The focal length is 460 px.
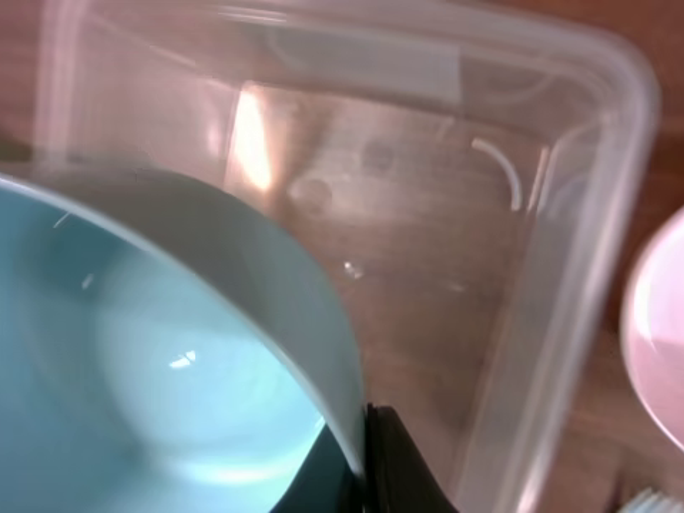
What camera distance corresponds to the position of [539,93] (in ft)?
0.677

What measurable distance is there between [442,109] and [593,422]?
170 millimetres

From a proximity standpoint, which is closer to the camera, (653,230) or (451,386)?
(653,230)

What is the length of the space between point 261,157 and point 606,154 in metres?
0.171

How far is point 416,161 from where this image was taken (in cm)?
22.7

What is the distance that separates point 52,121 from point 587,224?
31.1 cm

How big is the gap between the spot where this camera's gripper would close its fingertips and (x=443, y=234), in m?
0.147

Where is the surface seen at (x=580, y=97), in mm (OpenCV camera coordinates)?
(108, -72, 201)

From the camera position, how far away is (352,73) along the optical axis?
23.1cm

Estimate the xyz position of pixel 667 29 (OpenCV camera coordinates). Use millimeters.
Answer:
(140, -98, 188)

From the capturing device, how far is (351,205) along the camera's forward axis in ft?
0.789

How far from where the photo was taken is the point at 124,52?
27.1cm

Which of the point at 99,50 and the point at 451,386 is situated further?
the point at 99,50

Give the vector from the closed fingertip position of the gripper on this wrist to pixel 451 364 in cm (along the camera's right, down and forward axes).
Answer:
(5.0, 2.1, 14.0)

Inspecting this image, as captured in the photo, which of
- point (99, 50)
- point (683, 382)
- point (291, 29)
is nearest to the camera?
point (683, 382)

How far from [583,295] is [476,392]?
2.82 inches

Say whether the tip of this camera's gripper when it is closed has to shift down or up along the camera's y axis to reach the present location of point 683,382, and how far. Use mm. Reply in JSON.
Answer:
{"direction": "down", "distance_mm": 23}

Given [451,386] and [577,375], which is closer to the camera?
[577,375]

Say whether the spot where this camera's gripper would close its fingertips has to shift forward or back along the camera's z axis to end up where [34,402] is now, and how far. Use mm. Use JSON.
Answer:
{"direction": "forward", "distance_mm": 37}

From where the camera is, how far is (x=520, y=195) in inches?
8.43

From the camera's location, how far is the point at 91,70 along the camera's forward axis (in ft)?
0.915

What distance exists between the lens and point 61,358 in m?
0.135

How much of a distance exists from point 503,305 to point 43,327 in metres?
0.186

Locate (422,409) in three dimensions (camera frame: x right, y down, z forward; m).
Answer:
(0.043, 0.081, 0.243)

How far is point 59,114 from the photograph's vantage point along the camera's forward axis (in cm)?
29.0

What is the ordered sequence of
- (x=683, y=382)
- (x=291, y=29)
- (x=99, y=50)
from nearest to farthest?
1. (x=683, y=382)
2. (x=291, y=29)
3. (x=99, y=50)
